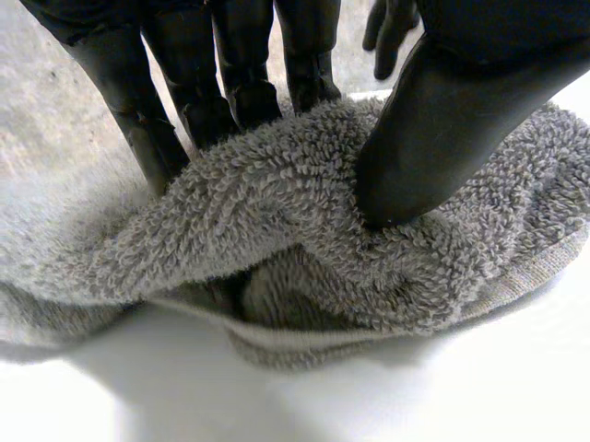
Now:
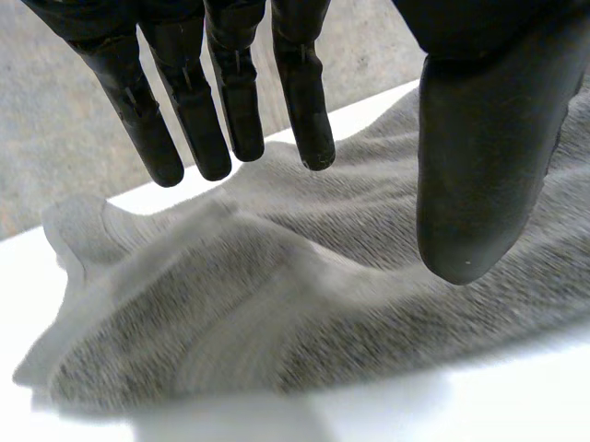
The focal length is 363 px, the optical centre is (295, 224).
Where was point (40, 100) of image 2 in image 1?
out of view
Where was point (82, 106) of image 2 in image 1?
out of view
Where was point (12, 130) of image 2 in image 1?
out of view
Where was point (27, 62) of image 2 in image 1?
out of view
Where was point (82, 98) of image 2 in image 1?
out of view
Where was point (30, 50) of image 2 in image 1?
out of view
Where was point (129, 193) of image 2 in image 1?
out of view
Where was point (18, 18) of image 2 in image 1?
out of view
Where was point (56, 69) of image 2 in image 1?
out of view
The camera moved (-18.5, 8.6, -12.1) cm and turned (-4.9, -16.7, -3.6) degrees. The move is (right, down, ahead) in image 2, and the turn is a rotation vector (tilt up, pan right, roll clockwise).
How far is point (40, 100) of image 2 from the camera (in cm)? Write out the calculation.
Same point in image 1: out of view, so can't triangulate
Depth ~ 52.7 cm
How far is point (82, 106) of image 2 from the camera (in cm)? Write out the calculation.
Same point in image 1: out of view, so can't triangulate
Depth ~ 55.1 cm
